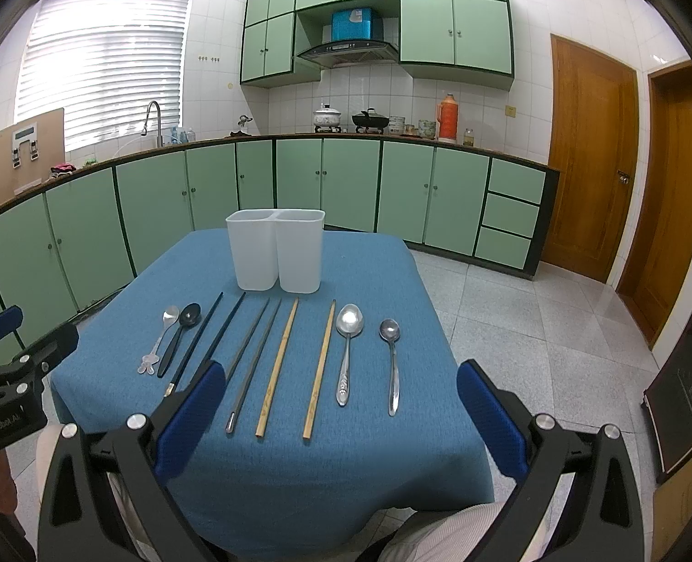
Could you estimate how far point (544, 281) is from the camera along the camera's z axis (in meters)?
1.61

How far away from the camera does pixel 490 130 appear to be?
172.4 centimetres

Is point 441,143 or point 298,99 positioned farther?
point 298,99

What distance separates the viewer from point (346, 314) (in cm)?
37.6

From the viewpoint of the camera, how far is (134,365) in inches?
10.66

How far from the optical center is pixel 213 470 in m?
0.19

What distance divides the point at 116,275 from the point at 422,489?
1.68 metres

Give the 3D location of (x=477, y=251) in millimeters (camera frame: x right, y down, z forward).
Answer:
(866, -199, 1711)

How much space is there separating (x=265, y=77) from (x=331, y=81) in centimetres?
59.7

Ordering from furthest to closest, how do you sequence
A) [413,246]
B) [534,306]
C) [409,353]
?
[413,246]
[534,306]
[409,353]

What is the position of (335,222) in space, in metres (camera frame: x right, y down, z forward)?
(-0.076, -0.452, 2.129)

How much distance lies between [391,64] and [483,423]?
2552 millimetres

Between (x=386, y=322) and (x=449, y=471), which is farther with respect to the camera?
(x=386, y=322)

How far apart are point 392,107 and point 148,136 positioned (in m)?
1.91

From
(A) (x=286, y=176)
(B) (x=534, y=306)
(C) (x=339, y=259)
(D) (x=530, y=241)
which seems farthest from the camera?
(A) (x=286, y=176)

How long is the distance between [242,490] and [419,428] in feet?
0.59

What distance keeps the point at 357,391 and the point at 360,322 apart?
4.31 inches

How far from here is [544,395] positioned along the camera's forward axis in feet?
2.67

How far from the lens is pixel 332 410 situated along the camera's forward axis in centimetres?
25.6

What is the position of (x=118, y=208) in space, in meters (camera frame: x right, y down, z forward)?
(-1.205, -0.394, 1.088)

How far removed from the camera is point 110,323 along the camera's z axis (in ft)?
1.08

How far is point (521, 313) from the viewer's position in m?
1.28

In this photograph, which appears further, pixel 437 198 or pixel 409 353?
pixel 437 198
